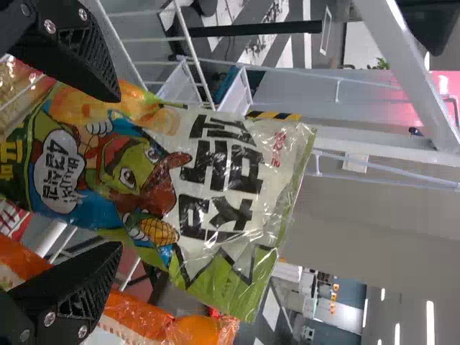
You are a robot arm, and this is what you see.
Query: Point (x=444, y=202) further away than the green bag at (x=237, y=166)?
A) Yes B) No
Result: A
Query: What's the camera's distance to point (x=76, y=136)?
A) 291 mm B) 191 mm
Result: B
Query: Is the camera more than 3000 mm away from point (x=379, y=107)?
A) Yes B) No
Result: B
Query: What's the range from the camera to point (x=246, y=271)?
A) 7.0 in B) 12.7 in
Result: A
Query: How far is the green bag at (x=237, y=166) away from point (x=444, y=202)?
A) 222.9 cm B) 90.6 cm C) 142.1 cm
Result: C
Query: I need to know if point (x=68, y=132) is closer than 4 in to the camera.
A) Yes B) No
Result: B
